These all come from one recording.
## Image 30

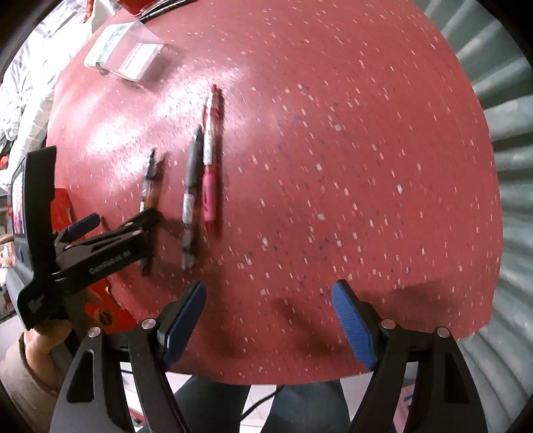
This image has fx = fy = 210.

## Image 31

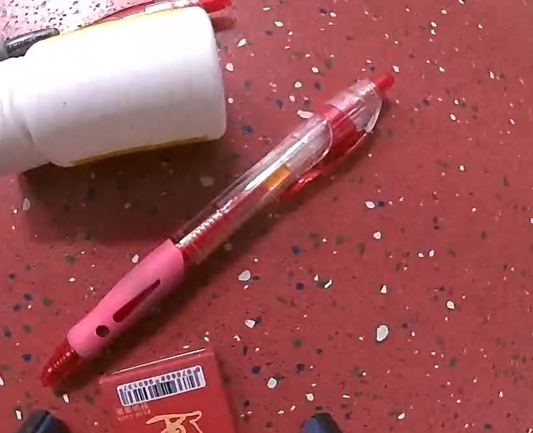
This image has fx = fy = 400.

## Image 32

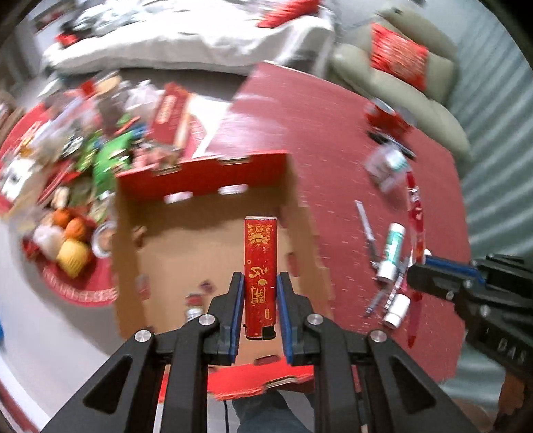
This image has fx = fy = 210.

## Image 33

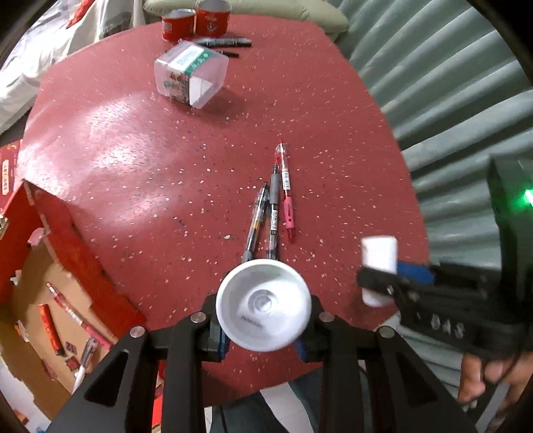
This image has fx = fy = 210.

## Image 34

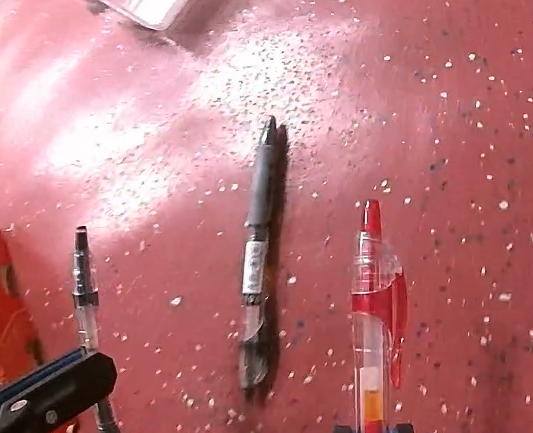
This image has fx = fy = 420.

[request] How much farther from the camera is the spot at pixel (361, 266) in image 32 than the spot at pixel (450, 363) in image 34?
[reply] 17.2 cm
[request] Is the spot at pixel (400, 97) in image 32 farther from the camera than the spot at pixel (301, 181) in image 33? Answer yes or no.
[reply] yes
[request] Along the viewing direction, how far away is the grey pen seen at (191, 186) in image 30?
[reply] around 19.2 cm
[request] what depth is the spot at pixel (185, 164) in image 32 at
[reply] around 26.2 cm
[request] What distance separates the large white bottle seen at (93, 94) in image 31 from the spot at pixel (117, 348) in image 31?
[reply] around 7.8 cm
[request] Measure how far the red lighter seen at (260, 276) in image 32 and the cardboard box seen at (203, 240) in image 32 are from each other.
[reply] around 22.1 cm
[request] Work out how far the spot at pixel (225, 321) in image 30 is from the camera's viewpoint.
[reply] around 22.7 cm
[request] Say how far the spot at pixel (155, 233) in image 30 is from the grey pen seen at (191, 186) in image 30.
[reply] around 8.2 cm
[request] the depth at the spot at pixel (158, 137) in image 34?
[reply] around 28.8 cm
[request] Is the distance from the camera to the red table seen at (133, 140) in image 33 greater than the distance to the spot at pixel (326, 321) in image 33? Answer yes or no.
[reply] yes
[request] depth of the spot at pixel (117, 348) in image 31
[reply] around 11.4 cm
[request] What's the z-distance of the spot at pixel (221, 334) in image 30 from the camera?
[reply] around 23.3 cm
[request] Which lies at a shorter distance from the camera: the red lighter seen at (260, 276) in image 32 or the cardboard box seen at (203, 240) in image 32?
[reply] the red lighter
